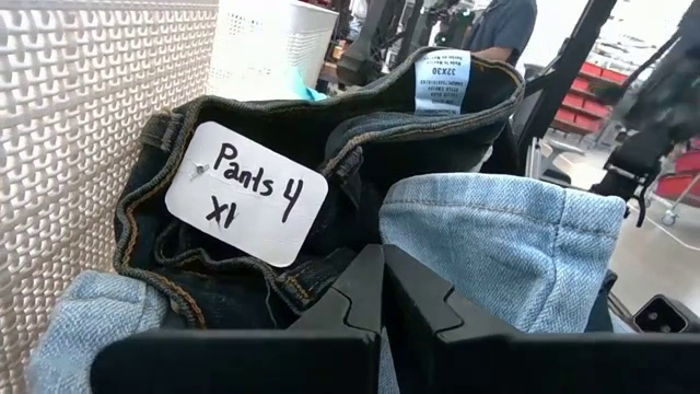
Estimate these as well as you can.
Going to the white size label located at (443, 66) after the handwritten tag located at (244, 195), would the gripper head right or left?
Right.
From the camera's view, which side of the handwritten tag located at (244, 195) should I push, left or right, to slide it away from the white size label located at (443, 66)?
Right.
